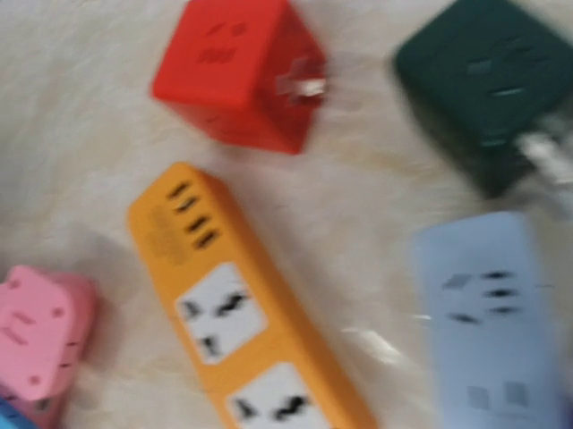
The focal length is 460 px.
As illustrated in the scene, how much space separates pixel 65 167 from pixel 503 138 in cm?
28.8

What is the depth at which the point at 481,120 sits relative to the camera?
14.1cm

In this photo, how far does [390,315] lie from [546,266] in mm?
69

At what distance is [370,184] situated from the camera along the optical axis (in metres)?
0.213

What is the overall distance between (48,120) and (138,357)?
212 millimetres

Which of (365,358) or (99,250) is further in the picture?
(99,250)

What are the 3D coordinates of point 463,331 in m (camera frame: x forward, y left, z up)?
(0.153, -0.064, -0.041)

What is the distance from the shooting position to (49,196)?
1.023ft

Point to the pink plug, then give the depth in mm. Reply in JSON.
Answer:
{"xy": [36, 331], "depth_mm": 221}

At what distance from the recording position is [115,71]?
31.6cm

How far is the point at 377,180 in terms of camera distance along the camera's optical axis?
0.212m

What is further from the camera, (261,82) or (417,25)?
(417,25)

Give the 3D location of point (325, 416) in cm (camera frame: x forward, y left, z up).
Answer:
(16.2, -1.6, -7.5)

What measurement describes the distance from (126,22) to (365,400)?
31.2 cm

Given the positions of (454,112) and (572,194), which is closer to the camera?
(454,112)

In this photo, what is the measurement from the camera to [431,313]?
6.28 inches

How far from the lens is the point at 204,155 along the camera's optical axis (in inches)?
10.20

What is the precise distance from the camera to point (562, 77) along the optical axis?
0.133 metres
